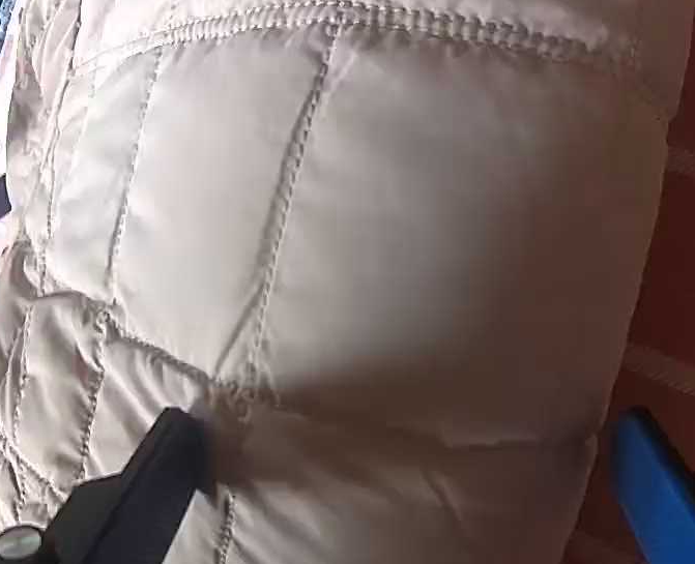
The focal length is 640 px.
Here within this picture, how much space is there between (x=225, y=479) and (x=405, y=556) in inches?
1.63

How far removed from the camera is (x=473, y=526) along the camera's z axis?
116 mm

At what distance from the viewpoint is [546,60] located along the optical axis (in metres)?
0.105

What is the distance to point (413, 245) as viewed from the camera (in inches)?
4.43

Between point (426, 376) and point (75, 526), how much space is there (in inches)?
2.64

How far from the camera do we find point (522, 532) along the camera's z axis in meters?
0.120

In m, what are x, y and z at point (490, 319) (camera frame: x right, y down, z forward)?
(0.025, 0.007, 0.111)

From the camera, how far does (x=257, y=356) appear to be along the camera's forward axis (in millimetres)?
128

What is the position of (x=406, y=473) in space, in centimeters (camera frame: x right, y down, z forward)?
(1.1, 3.6, 11.5)

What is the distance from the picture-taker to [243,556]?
128 mm

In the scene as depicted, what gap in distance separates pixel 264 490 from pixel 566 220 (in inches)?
3.13

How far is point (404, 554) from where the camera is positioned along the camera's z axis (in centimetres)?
11.5

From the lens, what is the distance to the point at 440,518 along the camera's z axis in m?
0.115

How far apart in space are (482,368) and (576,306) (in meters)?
0.022

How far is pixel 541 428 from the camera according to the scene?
11.7 centimetres

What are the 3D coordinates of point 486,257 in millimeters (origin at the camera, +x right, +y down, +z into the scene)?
(24, -4, 110)
